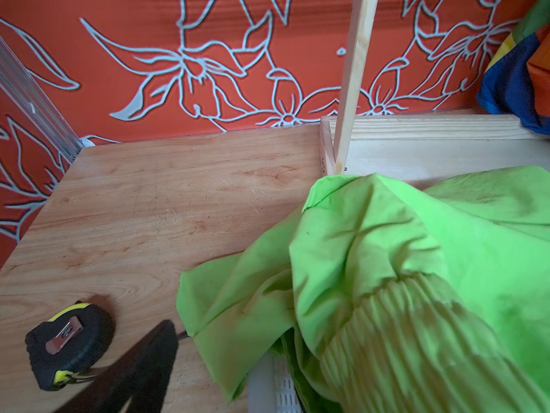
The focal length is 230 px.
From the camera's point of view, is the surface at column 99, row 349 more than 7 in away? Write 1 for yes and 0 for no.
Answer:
1
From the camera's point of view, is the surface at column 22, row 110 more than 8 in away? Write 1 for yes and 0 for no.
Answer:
1
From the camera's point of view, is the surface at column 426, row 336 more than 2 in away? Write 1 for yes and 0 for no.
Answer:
1
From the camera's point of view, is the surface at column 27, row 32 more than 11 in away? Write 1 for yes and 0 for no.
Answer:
1
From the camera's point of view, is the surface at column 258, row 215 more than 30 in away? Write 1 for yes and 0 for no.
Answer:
0
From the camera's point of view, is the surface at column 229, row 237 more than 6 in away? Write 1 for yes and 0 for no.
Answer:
1
